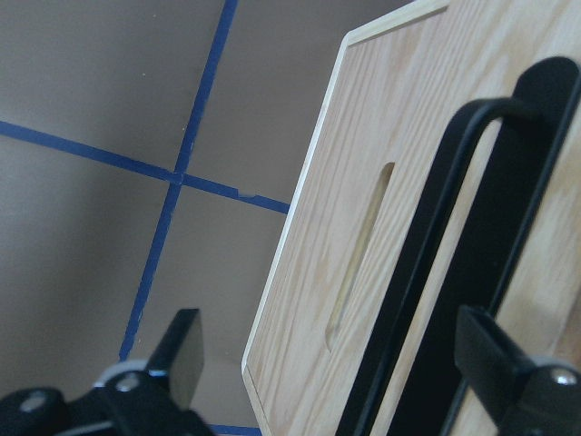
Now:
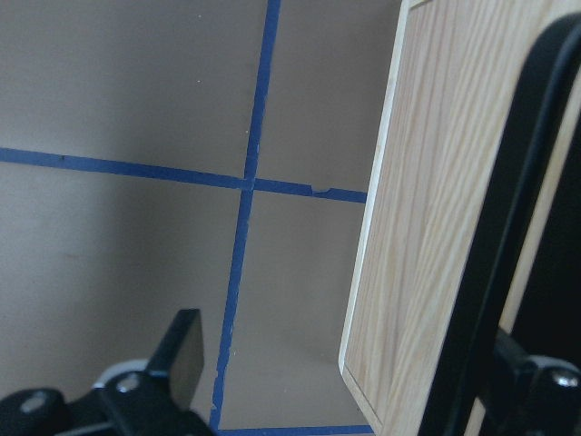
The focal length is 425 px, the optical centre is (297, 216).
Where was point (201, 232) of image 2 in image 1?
[125, 216]
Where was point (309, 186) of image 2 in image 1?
[235, 190]
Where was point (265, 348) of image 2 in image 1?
hidden
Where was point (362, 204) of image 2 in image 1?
[283, 214]
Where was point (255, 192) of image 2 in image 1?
[183, 186]
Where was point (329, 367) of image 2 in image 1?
[233, 366]
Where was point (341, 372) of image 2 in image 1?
[242, 371]
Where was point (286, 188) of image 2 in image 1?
[213, 188]
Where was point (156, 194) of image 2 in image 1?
[85, 173]
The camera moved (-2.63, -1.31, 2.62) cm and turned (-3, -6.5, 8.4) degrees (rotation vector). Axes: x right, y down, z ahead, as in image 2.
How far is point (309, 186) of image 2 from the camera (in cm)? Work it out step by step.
In image 1: (235, 190)
Lens distortion: small
Corrected for the turn = (235, 190) rotated by (3, 6.5, -8.4) degrees = (279, 174)
Parallax in x = 279 - 309 = -30 px
Pixels from centre = 279 - 297 = -18 px
Depth = (focal length · move right - pixels from centre · move ahead) / parallax = (425 · (-2.63) - (-18) · 2.62) / (-30) = (-1117.75 - (-47.16)) / (-30) = -1070.59 / (-30) = 35.7 cm
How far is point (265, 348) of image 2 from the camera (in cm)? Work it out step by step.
In image 1: hidden, so can't triangulate
Depth ≈ 38.5 cm
